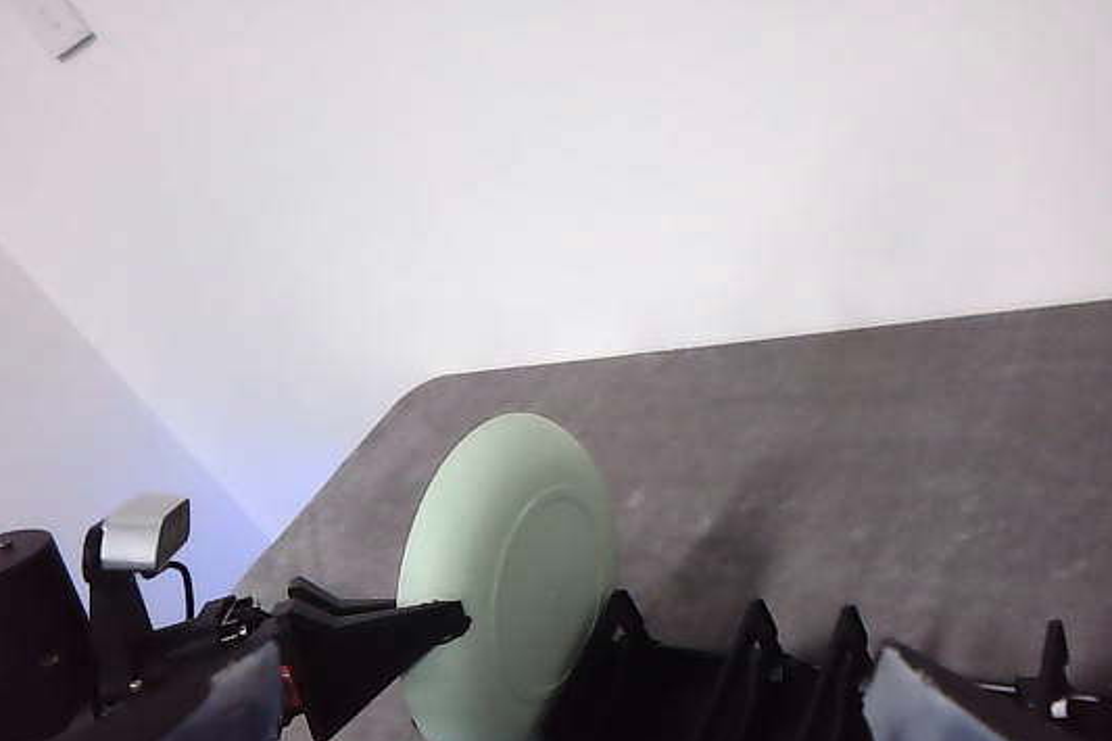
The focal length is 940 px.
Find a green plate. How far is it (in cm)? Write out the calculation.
Position in the image: (508, 585)
Opposite edges: (421, 735), (571, 434)
Size in the image = √((571 - 421)² + (735 - 434)²) = 336 px
Actual size ≈ 17.8 cm
Depth = focal length × actual size / size in the image = 940 × 17.8 / 336 = 49.8 cm
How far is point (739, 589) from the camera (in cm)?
63.3
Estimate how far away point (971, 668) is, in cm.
51.0
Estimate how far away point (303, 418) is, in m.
1.31
